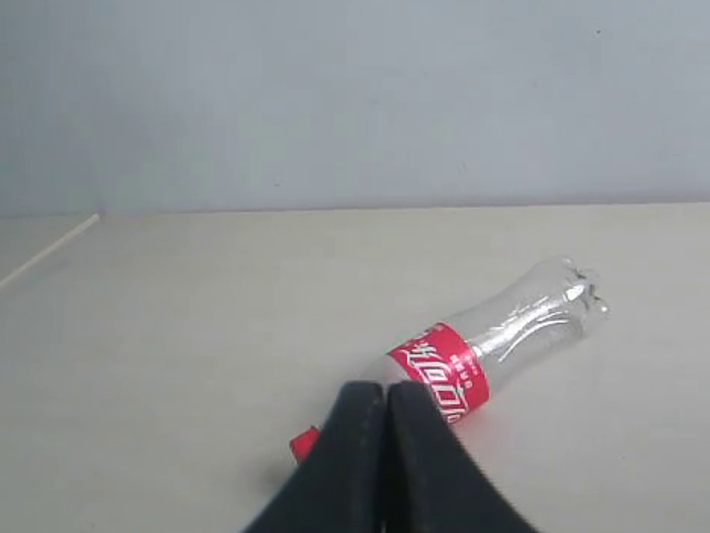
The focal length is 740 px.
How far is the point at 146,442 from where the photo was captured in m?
0.603

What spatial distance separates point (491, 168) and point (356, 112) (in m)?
0.155

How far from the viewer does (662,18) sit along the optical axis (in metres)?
0.589

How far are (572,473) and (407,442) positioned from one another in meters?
0.388

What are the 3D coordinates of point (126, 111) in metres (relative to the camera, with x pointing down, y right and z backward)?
(-0.195, -0.286, -0.942)

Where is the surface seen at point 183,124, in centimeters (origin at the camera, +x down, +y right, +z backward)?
(-17.3, -20.8, -91.0)

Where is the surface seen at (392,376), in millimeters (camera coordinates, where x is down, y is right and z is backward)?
(72, 25, -491)

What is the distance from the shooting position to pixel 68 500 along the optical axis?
0.572 metres

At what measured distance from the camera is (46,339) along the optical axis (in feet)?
2.620

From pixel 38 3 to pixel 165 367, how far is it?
0.502m

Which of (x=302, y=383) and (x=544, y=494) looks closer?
(x=544, y=494)

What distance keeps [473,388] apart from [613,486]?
102 mm

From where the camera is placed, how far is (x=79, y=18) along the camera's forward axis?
2.898 ft

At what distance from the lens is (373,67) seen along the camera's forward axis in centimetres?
73.9

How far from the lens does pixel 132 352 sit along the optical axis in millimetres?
727

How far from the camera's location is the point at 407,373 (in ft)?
1.584

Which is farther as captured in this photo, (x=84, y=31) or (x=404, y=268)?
(x=84, y=31)

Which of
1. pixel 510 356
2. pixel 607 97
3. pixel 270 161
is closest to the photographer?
pixel 510 356

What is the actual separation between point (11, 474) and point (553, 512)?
1.415 feet

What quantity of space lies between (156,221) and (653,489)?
737mm

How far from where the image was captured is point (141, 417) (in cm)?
63.2

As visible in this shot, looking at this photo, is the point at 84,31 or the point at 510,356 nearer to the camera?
the point at 510,356

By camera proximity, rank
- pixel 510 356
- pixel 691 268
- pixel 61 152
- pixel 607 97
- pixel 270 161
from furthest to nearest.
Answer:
pixel 61 152
pixel 270 161
pixel 607 97
pixel 691 268
pixel 510 356
